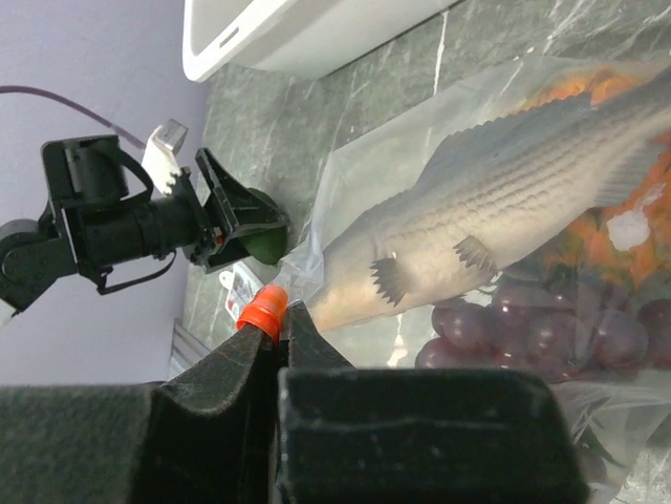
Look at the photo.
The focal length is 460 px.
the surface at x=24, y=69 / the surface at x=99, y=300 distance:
366 mm
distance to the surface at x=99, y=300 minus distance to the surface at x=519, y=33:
403 mm
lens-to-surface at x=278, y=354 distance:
97 mm
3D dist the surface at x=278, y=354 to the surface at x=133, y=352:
780 mm
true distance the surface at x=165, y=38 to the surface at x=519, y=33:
612 mm
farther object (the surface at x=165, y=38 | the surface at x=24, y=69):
the surface at x=165, y=38
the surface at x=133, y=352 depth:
779 mm
